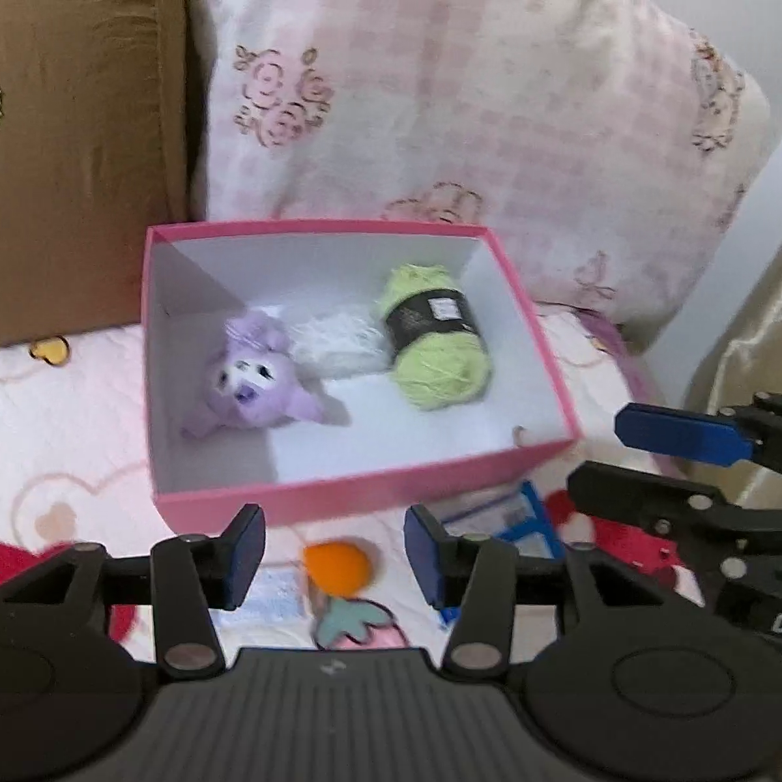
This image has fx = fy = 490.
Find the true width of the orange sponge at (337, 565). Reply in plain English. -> The orange sponge at (337, 565) is approximately 44 millimetres in width.
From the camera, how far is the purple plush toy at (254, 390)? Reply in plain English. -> The estimated depth of the purple plush toy at (254, 390) from the camera is 352 millimetres.
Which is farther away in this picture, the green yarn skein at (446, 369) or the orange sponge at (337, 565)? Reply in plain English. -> For the green yarn skein at (446, 369) versus the orange sponge at (337, 565), the deeper object is the green yarn skein.
